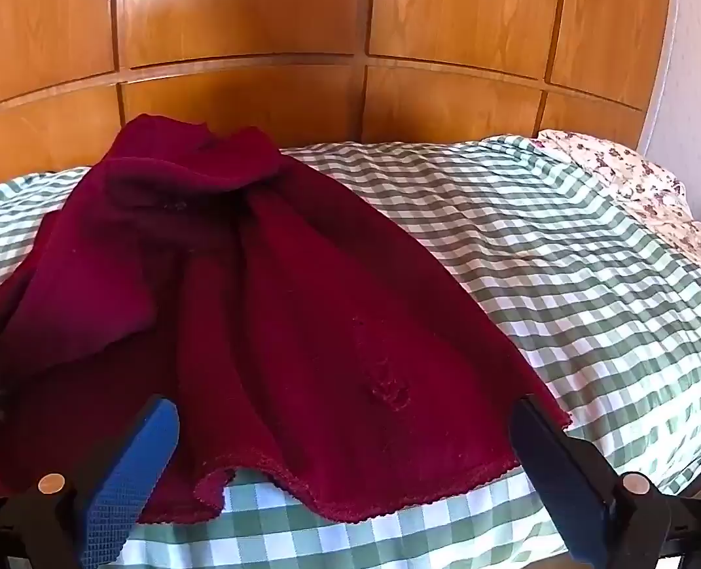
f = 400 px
[request] What's farther from the viewpoint: the spot at (312, 123) or the spot at (229, 539)?
[reply] spot at (312, 123)
[request] So how far is the spot at (312, 123) from the spot at (344, 253)? Give it in inches. Round it. Number only.
[reply] 16
[request] Which is closer to the camera if you compare the spot at (420, 255) and the spot at (650, 59)?
[reply] spot at (420, 255)
[request] farther from camera: the spot at (344, 253) or the spot at (35, 462)?
[reply] spot at (344, 253)
[request] What is the depth value of the spot at (169, 239)? Give it in inches. Round it. Number only.
[reply] 12
[request] The spot at (420, 255) from the spot at (650, 59), distance? Give it in inches. Round it. Number only.
[reply] 37
